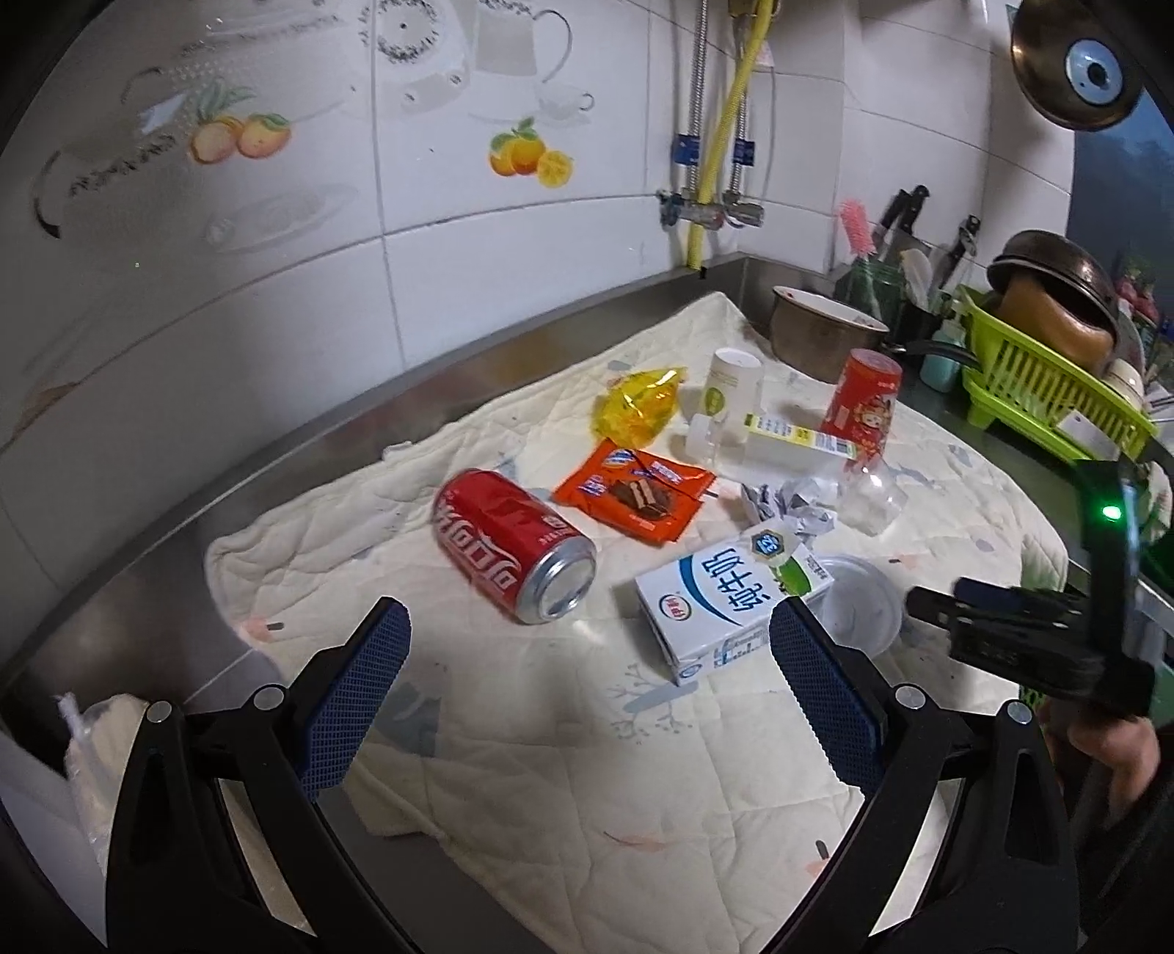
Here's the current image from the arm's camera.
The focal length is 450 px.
**Question:** Before I do anything, I need to know how wide the red cola can near 515,548 is. Roughly is fine.
**Answer:** About 0.07 m.

**Question:** The milk carton near 706,604 — depth? Roughly is fine.
**Answer:** About 0.25 m from the camera.

**Question:** From the image, estimate how long the red cola can near 515,548 really is. Roughly is fine.
**Answer:** 0.12 m or so.

**Question:** Which lies at a shorter distance from the camera: the orange snack wrapper or the quilted cloth?
**Answer:** The quilted cloth is nearer the lens.

